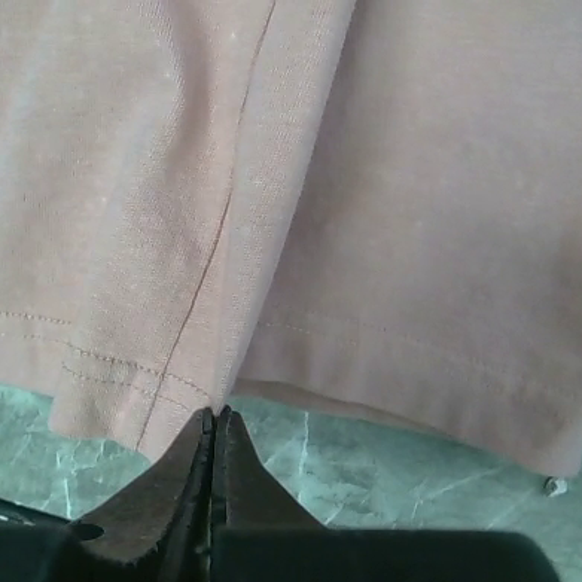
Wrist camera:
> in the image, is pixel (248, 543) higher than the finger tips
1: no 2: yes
1: no
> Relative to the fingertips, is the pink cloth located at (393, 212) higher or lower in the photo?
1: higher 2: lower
1: higher
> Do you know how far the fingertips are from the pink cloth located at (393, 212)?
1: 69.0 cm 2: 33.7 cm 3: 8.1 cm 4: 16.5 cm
3: 8.1 cm
